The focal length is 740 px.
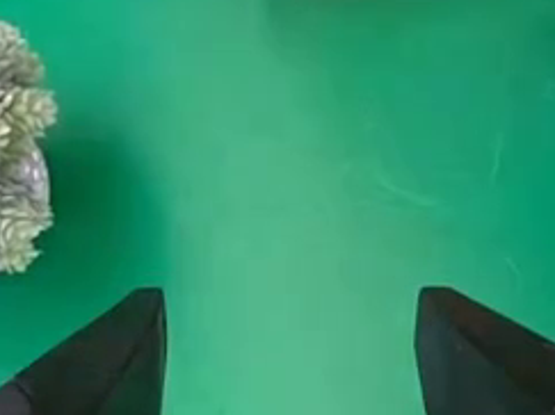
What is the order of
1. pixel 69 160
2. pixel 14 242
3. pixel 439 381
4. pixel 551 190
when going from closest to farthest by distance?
pixel 439 381
pixel 14 242
pixel 551 190
pixel 69 160

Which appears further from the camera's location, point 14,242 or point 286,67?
point 286,67

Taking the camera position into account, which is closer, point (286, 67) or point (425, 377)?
point (425, 377)

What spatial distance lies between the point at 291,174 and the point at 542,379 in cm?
28.6

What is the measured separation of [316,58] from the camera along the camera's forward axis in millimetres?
384

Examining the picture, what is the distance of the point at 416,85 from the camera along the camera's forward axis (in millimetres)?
364

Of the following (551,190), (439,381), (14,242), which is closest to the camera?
(439,381)

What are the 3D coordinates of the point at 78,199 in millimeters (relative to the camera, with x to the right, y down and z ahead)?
(-106, -4, 385)

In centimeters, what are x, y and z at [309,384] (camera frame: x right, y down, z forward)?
(1.3, 7.6, 32.1)

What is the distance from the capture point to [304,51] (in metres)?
0.387

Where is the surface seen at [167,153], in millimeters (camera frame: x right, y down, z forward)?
(-58, -28, 383)

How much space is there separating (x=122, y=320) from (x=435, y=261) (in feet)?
0.831

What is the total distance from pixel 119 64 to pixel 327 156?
0.451 feet

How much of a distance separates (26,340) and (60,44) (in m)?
0.179

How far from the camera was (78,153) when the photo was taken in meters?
0.396

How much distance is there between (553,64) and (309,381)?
18.4cm

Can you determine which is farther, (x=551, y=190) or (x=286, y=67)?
(x=286, y=67)

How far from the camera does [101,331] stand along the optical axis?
0.086 metres

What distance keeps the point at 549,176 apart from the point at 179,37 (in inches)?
8.15

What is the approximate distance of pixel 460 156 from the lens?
1.130 ft

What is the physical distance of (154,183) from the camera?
37.8 centimetres

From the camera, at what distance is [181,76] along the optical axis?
1.313 feet

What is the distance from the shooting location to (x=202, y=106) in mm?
389
